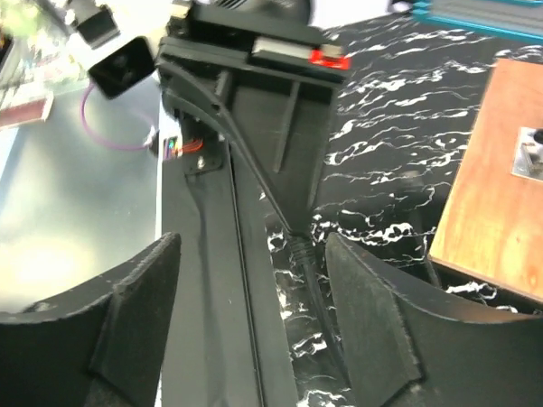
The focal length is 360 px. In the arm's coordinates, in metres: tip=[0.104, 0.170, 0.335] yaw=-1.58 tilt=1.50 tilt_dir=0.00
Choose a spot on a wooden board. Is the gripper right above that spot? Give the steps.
Wooden board: pixel (490, 232)
Going straight down, the gripper lands at: (298, 375)
Offset right in the image ~ 0.264 m
Offset up in the image ~ 0.158 m
Image right, in the arm's axes = (cos(yaw), sin(yaw)) = (cos(-1.58), sin(-1.58)) = (-0.009, -1.000)
Image up, in the arm's axes = (-sin(yaw), cos(yaw)) = (1.000, -0.009)
Move = offset right * image right + offset up * image up = 0.264 * (-0.009, -1.000) + 0.158 * (1.000, -0.009) = (0.156, -0.265) m
New position = tip + move = (0.104, 0.170) + (0.156, -0.265) = (0.260, -0.095) m
Length of the move = sqrt(0.156**2 + (-0.265)**2) = 0.308 m
Lined up (within 0.02 m)? 0.308 >= 0.02, so no
